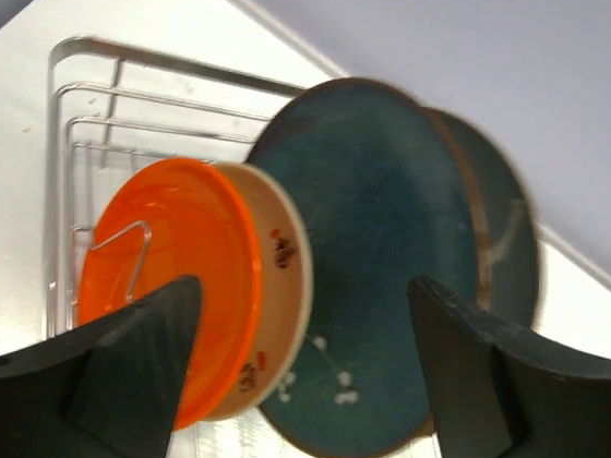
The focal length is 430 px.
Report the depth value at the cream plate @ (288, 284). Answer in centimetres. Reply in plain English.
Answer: Somewhere near 22.4 centimetres.
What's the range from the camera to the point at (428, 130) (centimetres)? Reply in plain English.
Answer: Looks like 19.0 centimetres.
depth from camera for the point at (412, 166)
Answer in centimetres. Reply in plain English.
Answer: I'd say 19.6 centimetres.
